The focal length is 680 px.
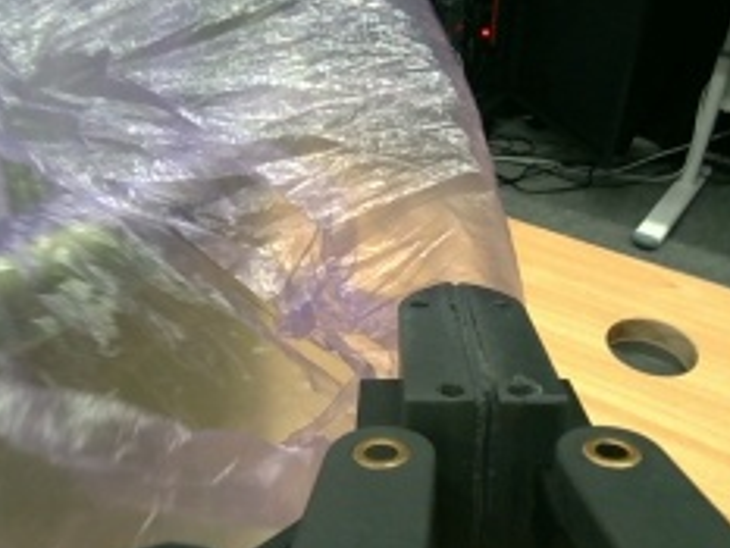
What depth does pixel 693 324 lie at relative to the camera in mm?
389

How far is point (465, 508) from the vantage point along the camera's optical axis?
3.03 inches

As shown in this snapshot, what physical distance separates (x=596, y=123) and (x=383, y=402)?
1.803 metres

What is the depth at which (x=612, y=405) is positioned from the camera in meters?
0.336

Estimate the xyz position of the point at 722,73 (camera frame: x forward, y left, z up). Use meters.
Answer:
(1.647, -0.884, 0.496)

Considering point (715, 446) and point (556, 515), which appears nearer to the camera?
point (556, 515)

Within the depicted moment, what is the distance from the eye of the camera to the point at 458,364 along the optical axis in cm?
8.5

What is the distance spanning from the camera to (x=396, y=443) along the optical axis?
0.228ft

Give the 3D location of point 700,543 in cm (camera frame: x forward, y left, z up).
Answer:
(5.5, -2.8, -2.2)

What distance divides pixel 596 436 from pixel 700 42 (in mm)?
1915

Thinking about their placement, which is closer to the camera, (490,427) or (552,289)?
(490,427)

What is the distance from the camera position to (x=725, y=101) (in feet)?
5.562

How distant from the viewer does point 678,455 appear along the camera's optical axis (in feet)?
1.015

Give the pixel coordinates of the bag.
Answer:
[51, 101]

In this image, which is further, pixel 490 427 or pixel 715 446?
pixel 715 446

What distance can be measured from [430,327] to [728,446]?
11.17 inches

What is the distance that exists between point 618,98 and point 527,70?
1.233 feet

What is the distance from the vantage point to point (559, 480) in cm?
6.8
